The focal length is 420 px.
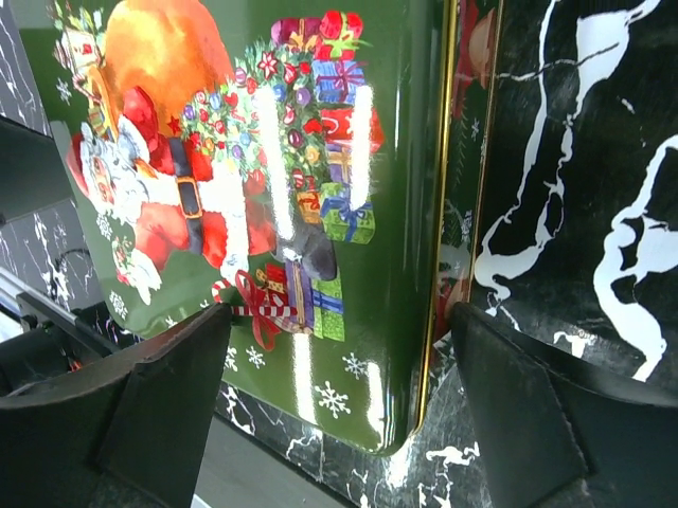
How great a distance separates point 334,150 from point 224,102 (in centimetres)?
3.8

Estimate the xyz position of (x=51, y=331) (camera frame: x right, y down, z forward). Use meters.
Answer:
(-0.309, 0.078, 0.434)

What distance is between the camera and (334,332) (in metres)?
0.123

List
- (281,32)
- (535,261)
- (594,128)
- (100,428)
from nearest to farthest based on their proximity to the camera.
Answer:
(100,428) < (281,32) < (594,128) < (535,261)

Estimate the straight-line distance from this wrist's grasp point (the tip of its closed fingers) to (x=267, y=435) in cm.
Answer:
18.0

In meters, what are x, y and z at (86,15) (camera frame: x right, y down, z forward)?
(-0.084, -0.079, 0.134)

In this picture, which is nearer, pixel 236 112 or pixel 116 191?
pixel 236 112

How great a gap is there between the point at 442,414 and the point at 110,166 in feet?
0.581

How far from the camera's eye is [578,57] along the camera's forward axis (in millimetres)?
120

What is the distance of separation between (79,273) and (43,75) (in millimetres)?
272

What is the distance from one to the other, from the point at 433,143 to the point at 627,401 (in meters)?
0.061

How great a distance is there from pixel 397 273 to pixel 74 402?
0.072m

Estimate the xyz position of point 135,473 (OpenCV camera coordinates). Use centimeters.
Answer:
(-4.2, 4.4, 8.3)

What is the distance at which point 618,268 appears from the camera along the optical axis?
132 mm

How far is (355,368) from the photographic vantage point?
124 mm

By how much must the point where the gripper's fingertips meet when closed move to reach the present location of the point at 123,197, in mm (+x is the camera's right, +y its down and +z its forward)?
(-84, -43, 12)

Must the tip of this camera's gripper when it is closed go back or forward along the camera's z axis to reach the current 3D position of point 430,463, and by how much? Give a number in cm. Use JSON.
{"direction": "forward", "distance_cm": 5.9}

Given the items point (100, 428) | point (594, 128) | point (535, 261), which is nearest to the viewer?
point (100, 428)

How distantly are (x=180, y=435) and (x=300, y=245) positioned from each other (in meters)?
0.059

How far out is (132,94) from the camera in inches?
5.33

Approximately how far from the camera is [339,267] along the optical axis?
11.3 centimetres

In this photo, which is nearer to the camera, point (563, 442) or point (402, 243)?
point (563, 442)

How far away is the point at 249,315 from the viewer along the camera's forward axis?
0.468 feet

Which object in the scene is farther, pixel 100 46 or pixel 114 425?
pixel 100 46

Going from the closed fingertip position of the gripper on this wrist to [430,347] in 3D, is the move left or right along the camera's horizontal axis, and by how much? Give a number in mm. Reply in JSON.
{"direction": "right", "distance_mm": 28}

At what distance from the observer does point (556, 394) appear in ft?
0.250

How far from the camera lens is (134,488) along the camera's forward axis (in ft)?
0.272
